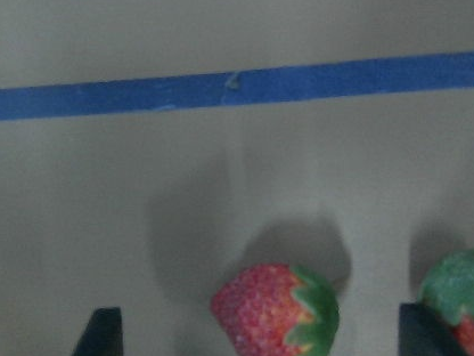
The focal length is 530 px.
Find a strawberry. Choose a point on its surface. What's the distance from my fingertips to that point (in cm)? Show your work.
Where the fingertips would meet: at (258, 324), depth ≈ 16.0 cm
Strawberry: at (276, 312), depth ≈ 13.6 cm
Ahead = object depth − fingertip depth = 13.6 − 16.0 = -2.4 cm
Right of the fingertips ≈ 0.3 cm
Down from the fingertips ≈ -1.2 cm
Straight-line distance = √(ahead² + right² + down²) = √((-2.4)² + 0.3² + (-1.2)²) = 2.7 cm
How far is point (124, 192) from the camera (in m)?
0.163
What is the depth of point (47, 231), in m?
0.170
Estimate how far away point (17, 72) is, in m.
0.158
